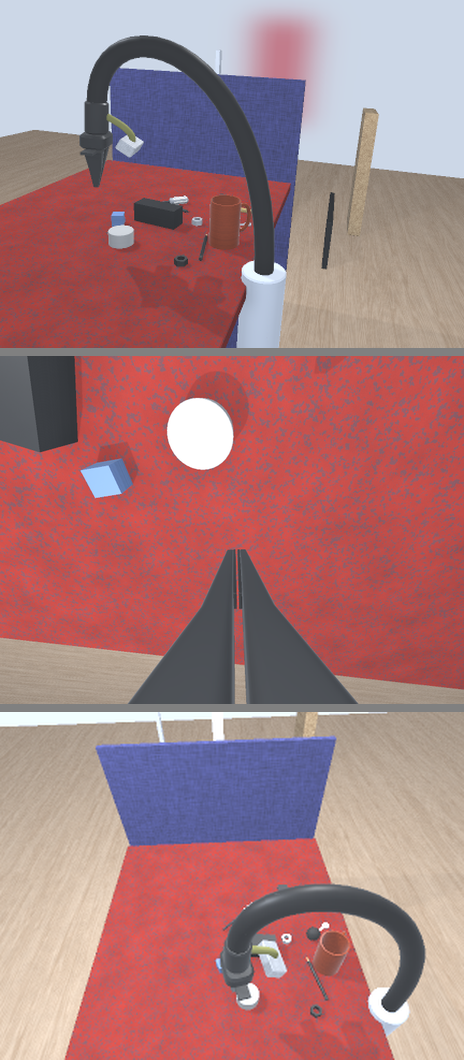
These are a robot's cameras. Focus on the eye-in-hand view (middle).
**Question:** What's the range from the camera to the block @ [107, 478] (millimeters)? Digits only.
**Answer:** 206

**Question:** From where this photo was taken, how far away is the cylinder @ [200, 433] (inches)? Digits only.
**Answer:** 7.1

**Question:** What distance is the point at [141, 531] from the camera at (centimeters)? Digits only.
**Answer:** 27.2

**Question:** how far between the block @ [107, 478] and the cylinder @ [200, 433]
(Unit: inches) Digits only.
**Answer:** 4.0

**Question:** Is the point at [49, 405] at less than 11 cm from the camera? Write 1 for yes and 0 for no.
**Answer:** 0

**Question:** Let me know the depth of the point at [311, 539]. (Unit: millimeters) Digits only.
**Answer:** 277

